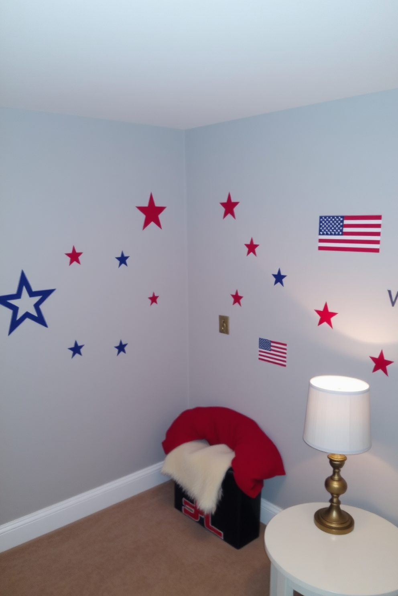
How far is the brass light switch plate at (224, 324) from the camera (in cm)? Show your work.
Edge pixels: (224, 315), (224, 334)
Actual size ~ 11.6 cm
Apparent size = 334 - 315 = 19 px
Focal length ~ 460 px
Depth = focal length * actual size / apparent size = 460 * 11.6 / 19 = 280.8 cm
